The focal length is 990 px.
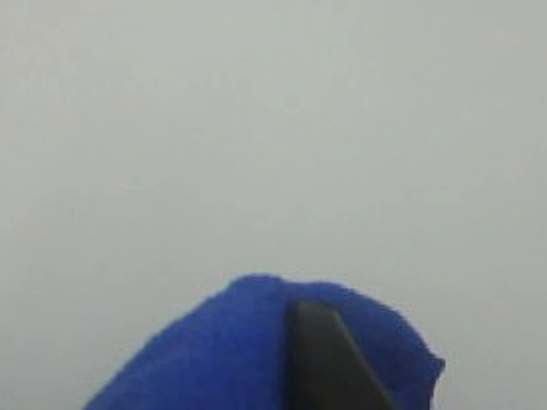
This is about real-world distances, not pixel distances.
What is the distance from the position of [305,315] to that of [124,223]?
1.428ft

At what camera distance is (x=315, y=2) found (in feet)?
2.16

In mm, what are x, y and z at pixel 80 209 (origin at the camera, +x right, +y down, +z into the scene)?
(-107, 3, 551)

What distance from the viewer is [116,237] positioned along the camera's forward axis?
21.13 inches

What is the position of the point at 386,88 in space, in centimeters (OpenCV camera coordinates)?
(6.9, -7.1, 60.1)

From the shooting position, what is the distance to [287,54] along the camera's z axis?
0.63 metres

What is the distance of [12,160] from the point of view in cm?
58.0

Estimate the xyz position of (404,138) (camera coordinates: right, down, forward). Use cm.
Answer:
(7.6, -3.9, 57.3)

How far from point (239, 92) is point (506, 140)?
6.35 inches

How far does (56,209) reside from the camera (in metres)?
0.55

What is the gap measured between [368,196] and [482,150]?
0.242ft

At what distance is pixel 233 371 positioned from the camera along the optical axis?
3.93 inches

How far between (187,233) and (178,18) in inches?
7.31

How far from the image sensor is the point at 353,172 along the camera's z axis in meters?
0.56

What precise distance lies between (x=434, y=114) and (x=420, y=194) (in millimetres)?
64

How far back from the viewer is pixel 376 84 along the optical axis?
0.60 meters

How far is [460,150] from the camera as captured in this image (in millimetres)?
565

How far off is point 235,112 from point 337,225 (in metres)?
0.11
